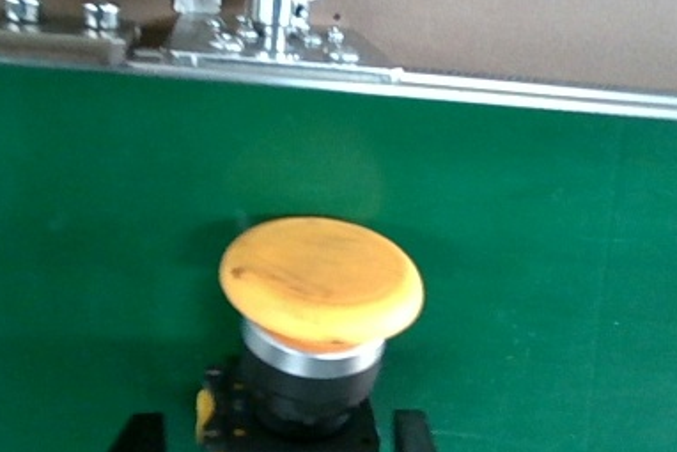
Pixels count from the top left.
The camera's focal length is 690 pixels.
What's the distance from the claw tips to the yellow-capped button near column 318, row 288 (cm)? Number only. 5.4
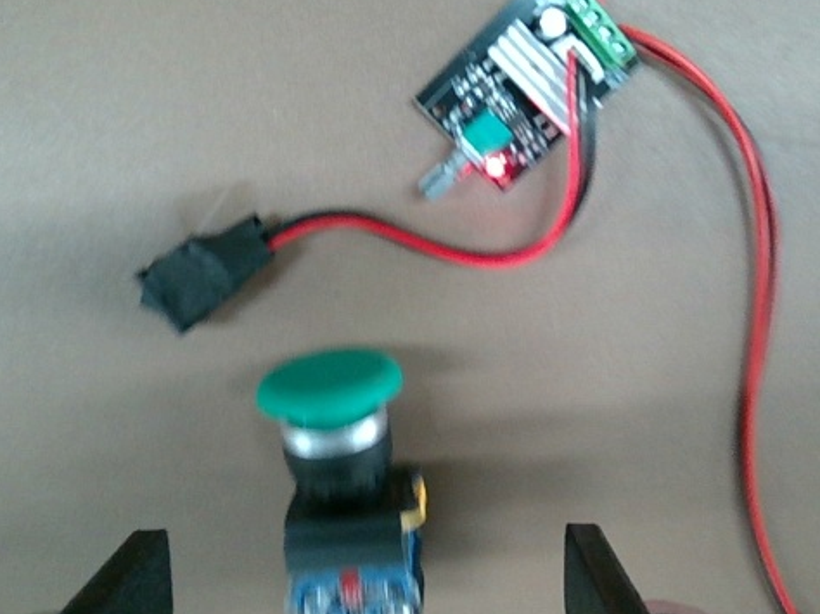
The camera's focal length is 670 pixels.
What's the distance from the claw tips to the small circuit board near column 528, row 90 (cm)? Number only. 12.0
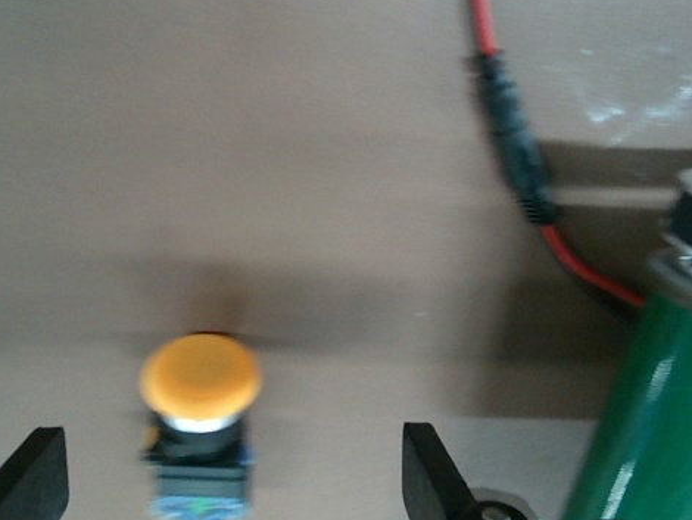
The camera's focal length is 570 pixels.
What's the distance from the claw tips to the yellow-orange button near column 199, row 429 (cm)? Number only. 3.6
